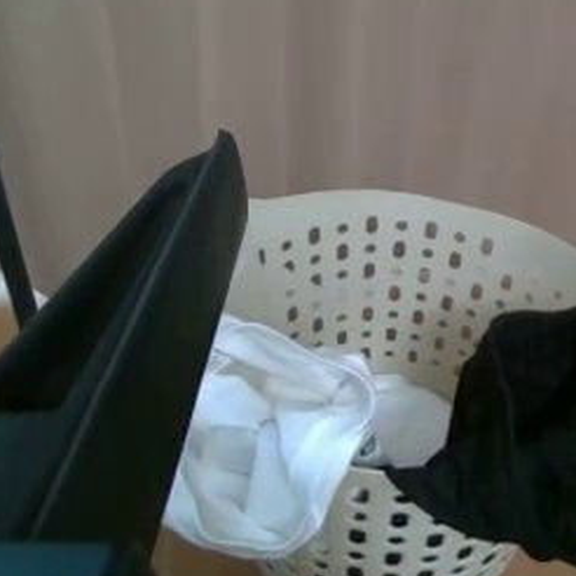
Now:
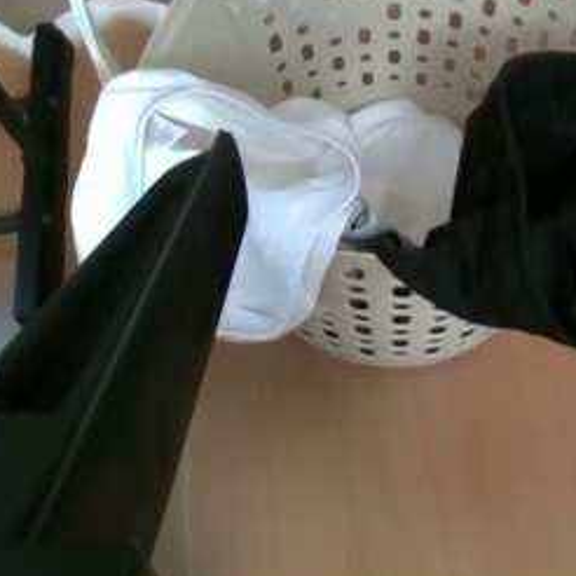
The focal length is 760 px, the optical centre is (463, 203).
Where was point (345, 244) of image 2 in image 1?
[356, 464]
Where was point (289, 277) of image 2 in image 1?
[305, 493]
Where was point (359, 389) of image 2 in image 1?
out of view
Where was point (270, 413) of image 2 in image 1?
out of view
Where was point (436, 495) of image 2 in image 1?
out of view
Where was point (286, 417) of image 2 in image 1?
out of view
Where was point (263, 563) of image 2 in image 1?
out of view
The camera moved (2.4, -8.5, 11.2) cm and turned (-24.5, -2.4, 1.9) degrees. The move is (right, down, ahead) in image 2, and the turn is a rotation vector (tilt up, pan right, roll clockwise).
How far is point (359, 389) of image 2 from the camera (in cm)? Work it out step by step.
Match in image 1: out of view, so can't triangulate
Estimated depth ≈ 79.0 cm
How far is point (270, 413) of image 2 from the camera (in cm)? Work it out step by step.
Match in image 1: out of view, so can't triangulate
Estimated depth ≈ 77.2 cm
